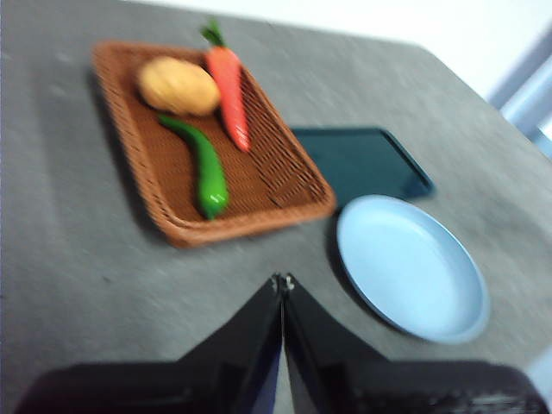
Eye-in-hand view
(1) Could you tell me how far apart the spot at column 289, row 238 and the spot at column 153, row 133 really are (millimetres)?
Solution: 197 mm
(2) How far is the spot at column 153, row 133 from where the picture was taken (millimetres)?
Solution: 452 mm
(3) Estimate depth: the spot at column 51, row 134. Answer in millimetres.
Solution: 411 mm
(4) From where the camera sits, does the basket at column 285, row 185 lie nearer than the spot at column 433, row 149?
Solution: yes
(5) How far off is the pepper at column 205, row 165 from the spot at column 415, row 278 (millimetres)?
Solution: 282 mm
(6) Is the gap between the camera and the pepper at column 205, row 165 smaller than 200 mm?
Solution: no
